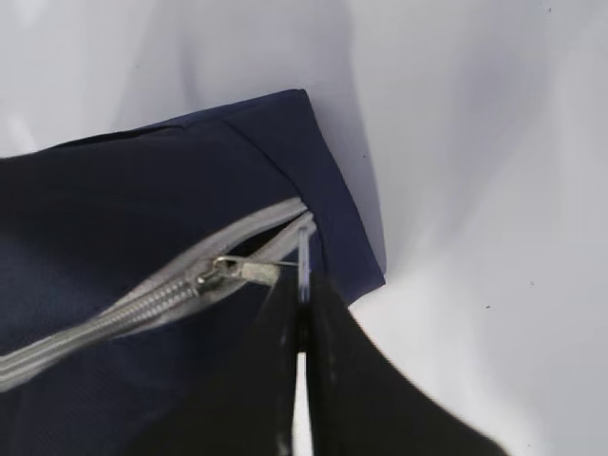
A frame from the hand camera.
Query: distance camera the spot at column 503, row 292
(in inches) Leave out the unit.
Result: 10.6
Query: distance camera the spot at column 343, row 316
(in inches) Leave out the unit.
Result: 3.7
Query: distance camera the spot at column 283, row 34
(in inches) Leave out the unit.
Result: 11.4
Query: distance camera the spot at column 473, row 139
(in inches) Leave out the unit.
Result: 10.2
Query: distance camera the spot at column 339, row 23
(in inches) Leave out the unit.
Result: 10.8
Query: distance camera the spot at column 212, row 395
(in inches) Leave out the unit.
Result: 2.7
